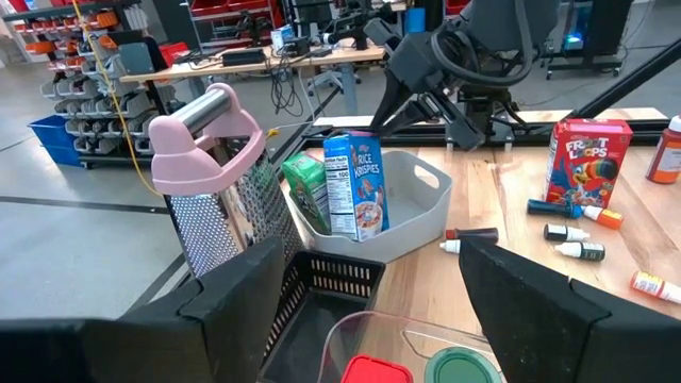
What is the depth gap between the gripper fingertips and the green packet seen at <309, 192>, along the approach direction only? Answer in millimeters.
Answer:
311 millimetres
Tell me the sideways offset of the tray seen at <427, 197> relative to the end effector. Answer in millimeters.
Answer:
115 millimetres right
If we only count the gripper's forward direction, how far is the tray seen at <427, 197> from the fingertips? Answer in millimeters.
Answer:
394 millimetres
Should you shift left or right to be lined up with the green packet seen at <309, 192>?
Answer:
Left
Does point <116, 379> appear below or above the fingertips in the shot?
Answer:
Below
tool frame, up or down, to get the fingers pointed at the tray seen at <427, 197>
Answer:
Down
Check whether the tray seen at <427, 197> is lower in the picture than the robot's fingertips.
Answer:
No
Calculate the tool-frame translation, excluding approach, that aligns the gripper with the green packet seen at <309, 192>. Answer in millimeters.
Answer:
54 millimetres left, then 89 millimetres down
